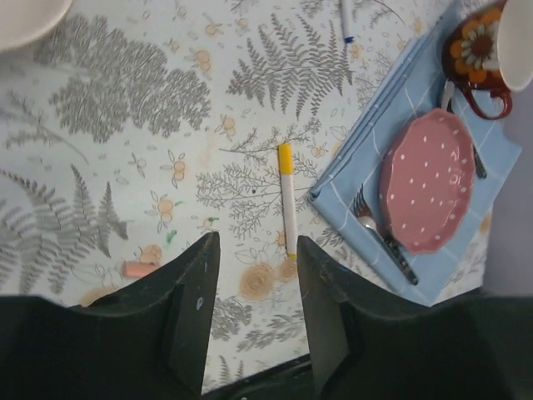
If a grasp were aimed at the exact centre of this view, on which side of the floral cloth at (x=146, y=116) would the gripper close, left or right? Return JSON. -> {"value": "right"}
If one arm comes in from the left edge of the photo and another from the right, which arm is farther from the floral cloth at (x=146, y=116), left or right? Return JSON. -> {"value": "right"}
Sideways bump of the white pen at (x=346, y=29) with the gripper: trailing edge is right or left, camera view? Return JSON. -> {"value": "left"}
